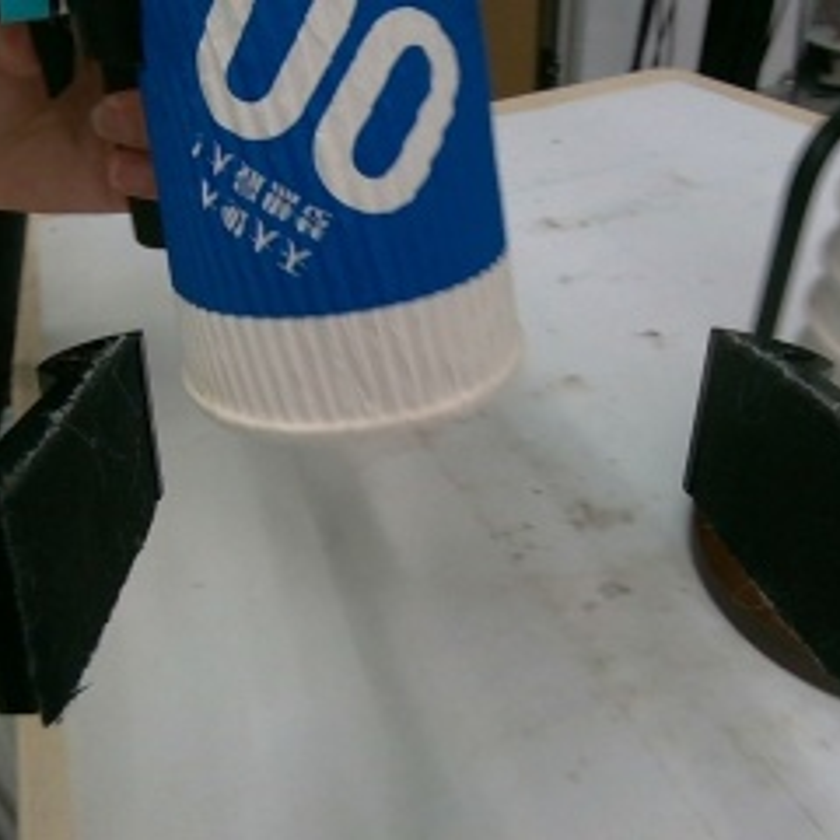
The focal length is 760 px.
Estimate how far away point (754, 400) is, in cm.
9.6
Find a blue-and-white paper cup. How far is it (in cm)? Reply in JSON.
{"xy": [320, 120], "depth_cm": 11.6}
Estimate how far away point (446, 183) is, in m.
0.12
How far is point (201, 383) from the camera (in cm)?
14.7
